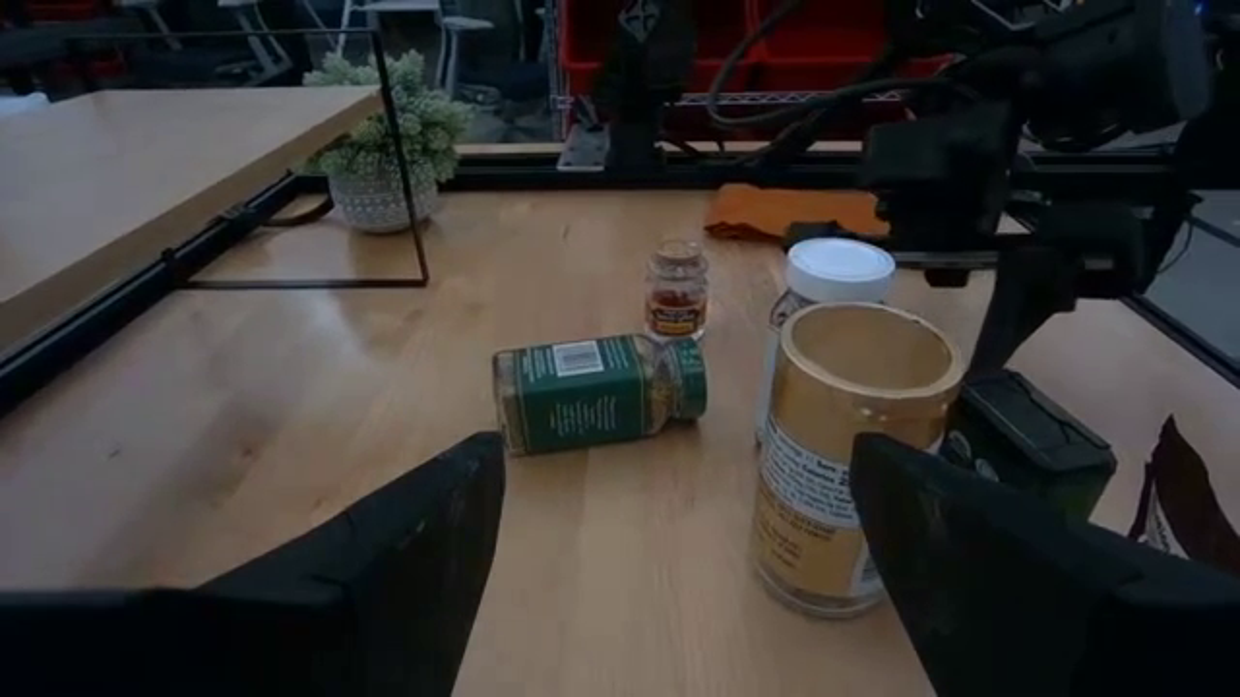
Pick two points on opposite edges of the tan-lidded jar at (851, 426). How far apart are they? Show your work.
True size: about 11.8 cm
Edges: (802, 609), (884, 306)
Apparent size = sqrt((884 - 802)^2 + (609 - 306)^2) = 314 px
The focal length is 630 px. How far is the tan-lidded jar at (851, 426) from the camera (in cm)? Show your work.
Distance from the camera = focal length * true size / apparent size = 630 * 11.8 / 314 = 23.7 cm
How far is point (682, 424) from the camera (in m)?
0.343
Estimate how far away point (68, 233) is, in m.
0.206
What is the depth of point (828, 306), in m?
0.221
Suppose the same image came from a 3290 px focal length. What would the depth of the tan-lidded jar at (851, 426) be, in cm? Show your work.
Distance from the camera = focal length * true size / apparent size = 3290 * 11.8 / 314 = 123.6 cm
